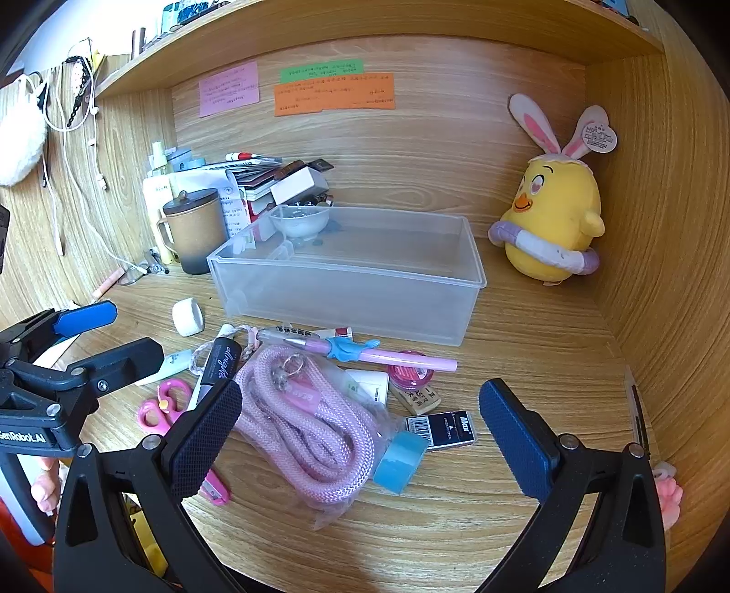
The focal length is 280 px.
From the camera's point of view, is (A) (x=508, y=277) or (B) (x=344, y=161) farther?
(B) (x=344, y=161)

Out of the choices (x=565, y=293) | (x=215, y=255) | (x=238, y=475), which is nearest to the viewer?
(x=238, y=475)

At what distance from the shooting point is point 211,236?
14.15 inches

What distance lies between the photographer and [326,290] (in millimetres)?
245

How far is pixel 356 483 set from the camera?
0.435 feet

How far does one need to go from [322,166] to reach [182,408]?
1.325 ft

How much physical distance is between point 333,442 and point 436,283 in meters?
0.138

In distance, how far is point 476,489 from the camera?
14.4 centimetres

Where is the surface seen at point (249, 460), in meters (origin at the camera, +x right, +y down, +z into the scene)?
(-0.078, 0.111, 0.166)

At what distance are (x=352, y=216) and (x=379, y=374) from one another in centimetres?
23.1

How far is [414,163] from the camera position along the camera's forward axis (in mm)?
408

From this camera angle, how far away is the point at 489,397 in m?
0.096

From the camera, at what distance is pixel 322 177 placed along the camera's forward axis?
0.442 metres

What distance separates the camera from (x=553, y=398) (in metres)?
0.193

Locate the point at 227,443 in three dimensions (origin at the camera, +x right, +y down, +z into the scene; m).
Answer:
(-0.099, 0.105, 0.176)

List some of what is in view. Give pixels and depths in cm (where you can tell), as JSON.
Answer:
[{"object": "pink pen", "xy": [361, 351], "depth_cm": 19.5}, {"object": "bagged pink rope", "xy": [306, 424]}, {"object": "blue tape roll", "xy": [399, 461], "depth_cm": 13.5}, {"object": "clear plastic bin", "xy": [351, 269]}, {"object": "yellow plush chick", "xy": [552, 228], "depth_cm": 26.4}, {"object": "small dark box", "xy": [445, 431], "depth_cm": 17.6}]

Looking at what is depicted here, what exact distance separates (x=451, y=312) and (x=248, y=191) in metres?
0.342

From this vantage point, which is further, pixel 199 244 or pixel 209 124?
pixel 209 124
